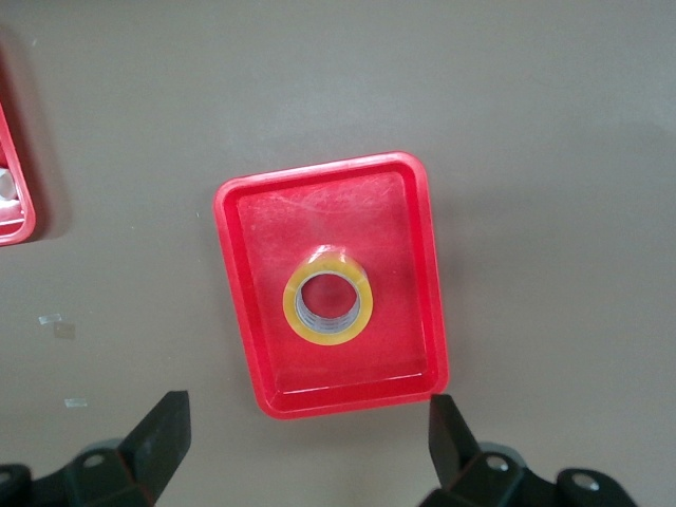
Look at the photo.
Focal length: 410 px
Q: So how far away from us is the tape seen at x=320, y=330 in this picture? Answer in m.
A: 0.522 m
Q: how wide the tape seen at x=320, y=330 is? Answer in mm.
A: 116 mm
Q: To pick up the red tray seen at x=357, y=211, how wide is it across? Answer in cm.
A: 26.2 cm
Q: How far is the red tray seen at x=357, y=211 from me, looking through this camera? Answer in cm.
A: 53.1 cm
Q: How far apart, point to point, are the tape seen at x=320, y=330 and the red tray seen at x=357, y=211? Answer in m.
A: 0.159 m
